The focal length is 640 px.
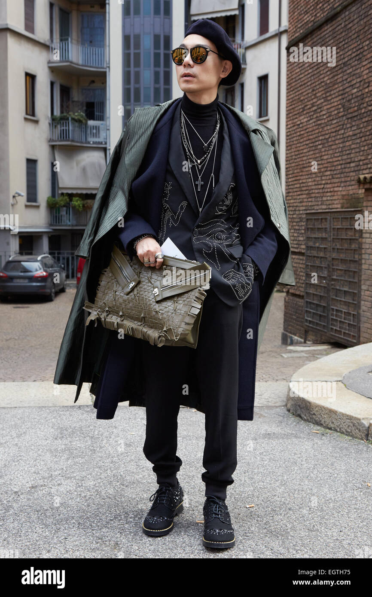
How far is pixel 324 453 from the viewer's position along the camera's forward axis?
437 centimetres

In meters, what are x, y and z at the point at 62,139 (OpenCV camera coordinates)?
(-6.20, -7.94, 31.84)

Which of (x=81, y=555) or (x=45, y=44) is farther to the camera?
(x=45, y=44)

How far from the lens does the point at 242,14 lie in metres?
29.7

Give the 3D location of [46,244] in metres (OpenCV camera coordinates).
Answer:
(-6.86, -2.67, 31.22)

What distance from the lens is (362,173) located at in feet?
33.5

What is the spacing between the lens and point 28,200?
99.5 ft

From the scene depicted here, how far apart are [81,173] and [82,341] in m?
30.5

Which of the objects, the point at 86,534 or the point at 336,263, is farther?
the point at 336,263

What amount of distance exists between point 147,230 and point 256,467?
1.92 metres

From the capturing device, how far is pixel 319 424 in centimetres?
505

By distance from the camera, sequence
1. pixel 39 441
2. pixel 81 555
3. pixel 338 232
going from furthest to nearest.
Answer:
1. pixel 338 232
2. pixel 39 441
3. pixel 81 555

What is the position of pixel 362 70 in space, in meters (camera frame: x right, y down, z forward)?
(2.79, -3.61, 10.08)

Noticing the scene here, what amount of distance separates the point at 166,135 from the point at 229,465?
1596 millimetres

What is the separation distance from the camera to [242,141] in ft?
10.1

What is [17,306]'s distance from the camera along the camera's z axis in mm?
20875

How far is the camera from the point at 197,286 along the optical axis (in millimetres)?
2676

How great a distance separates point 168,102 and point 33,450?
257 cm

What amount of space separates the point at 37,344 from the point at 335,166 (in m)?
6.50

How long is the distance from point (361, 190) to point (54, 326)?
8.64 meters

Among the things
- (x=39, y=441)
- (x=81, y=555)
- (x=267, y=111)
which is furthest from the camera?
(x=267, y=111)

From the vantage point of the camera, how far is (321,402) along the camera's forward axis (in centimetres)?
506

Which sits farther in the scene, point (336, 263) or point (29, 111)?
point (29, 111)
